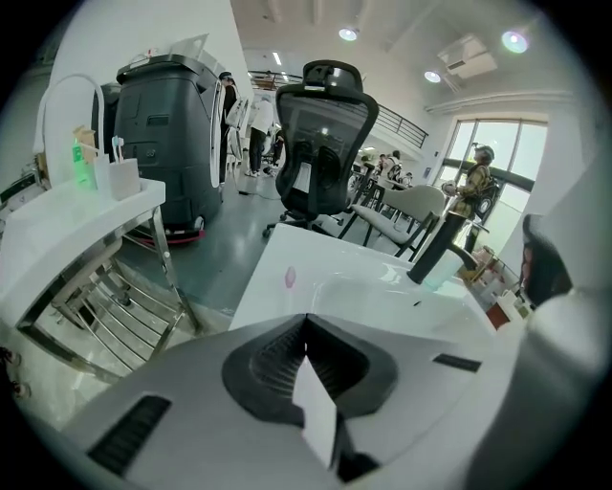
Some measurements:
Of the two, the spot at pixel (396,139) and the spot at pixel (252,243), the farther is the spot at pixel (396,139).
Between the spot at pixel (396,139) and the spot at pixel (409,286), the distance is six hundred seventy-two centimetres.
From the spot at pixel (272,297) to the spot at pixel (252,243) it is eighty-six centimetres.
